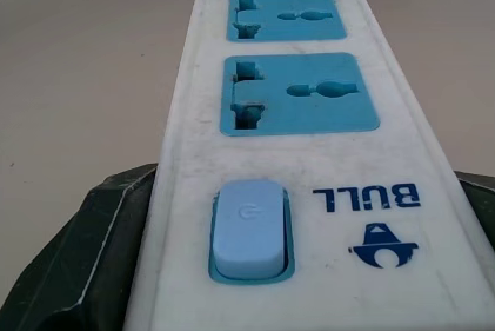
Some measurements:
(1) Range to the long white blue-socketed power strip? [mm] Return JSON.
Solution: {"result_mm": 68}
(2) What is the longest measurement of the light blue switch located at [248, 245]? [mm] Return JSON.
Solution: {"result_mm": 15}
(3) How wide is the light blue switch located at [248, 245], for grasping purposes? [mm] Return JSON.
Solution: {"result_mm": 10}
